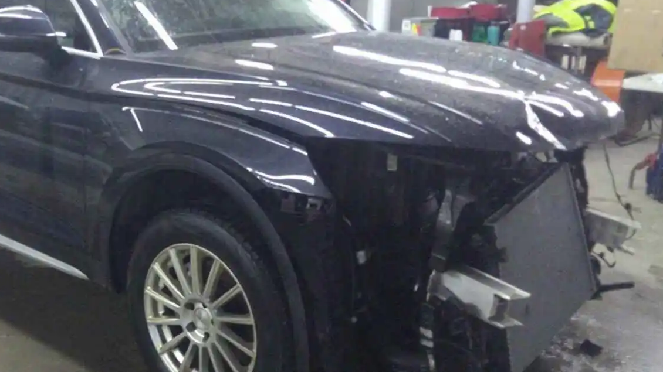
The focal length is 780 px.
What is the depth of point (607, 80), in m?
6.203
